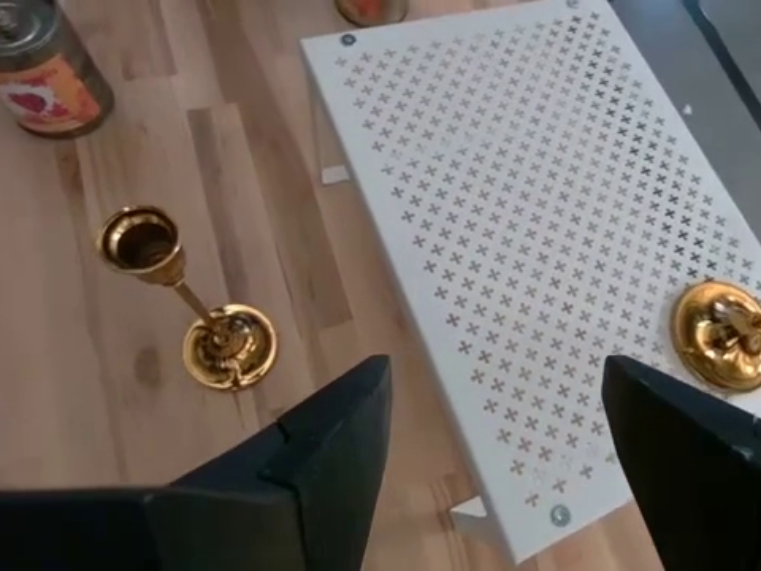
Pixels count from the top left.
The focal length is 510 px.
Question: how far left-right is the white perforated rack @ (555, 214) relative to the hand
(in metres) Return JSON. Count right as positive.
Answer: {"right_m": 0.047}

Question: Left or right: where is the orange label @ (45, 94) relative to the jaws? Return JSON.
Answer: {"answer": "left"}

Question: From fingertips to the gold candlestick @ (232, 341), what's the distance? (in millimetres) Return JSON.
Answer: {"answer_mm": 320}

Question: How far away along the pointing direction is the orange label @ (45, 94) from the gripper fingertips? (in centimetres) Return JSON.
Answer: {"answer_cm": 30.9}

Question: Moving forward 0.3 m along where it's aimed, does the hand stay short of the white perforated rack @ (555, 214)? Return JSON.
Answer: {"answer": false}

